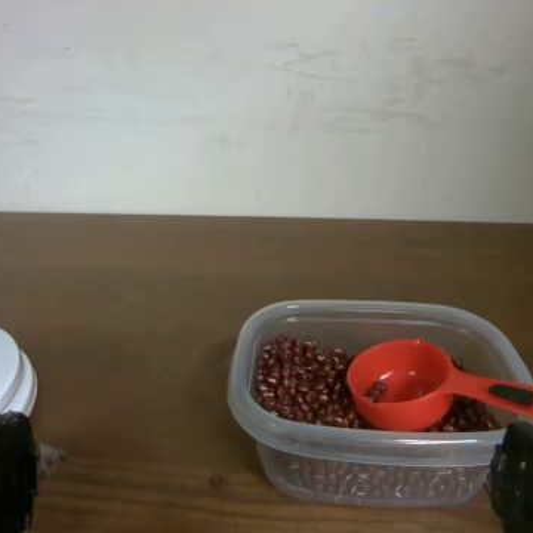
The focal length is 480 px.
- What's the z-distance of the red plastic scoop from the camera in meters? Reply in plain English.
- It's about 0.296 m away.
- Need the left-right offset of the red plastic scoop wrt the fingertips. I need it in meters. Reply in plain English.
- Looks like 0.081 m to the right.
